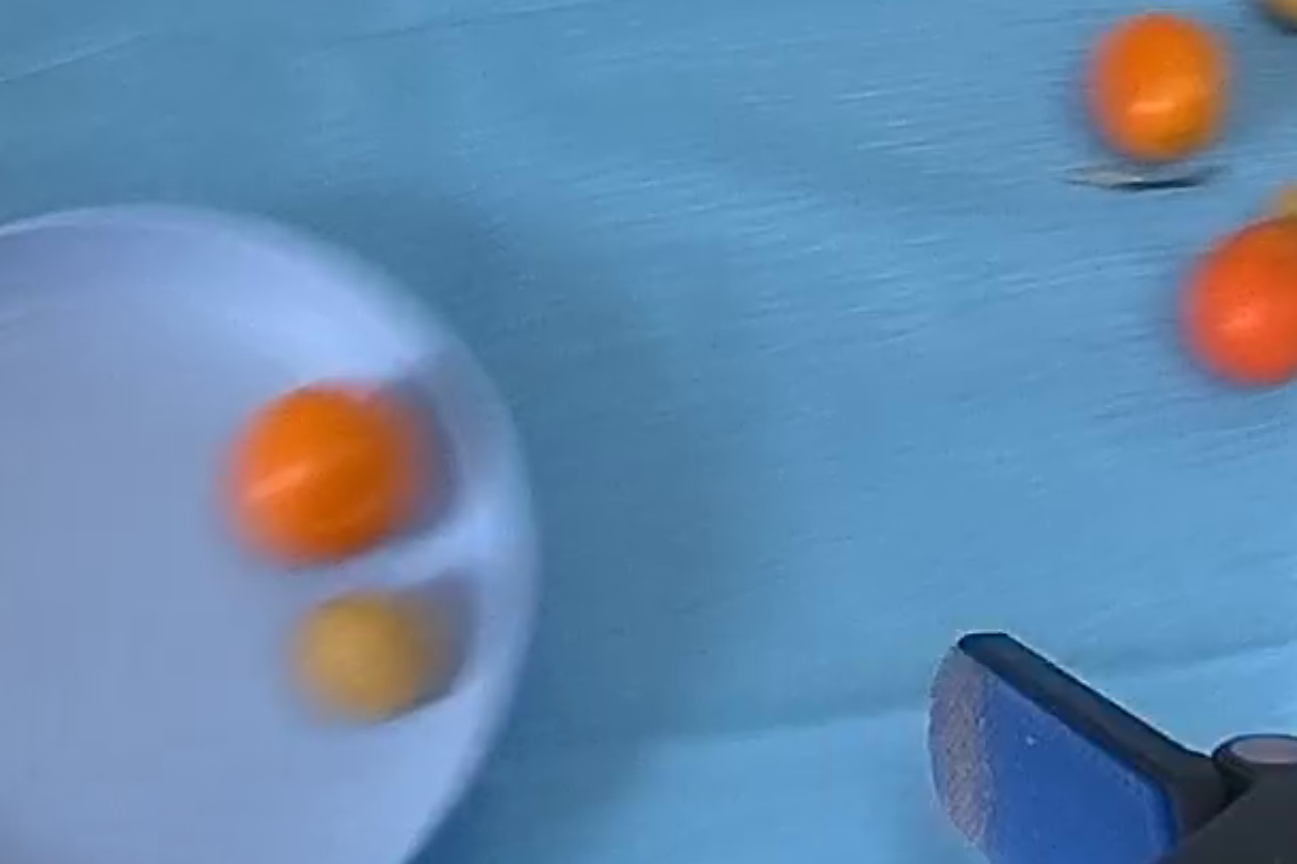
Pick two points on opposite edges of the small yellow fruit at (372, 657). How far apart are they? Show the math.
Actual span ~ 3.2 cm
Opposite edges: (293, 657), (451, 657)
Apparent span = 451 - 293 = 158 px
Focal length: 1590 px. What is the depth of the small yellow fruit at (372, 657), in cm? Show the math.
Depth = focal length * actual span / apparent span = 1590 * 3.2 / 158 = 32.2 cm
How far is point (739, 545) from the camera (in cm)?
34.0
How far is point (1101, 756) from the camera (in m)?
0.105
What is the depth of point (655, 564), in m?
0.340
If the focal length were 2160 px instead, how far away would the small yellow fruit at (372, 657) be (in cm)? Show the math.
Depth = focal length * actual span / apparent span = 2160 * 3.2 / 158 = 43.7 cm
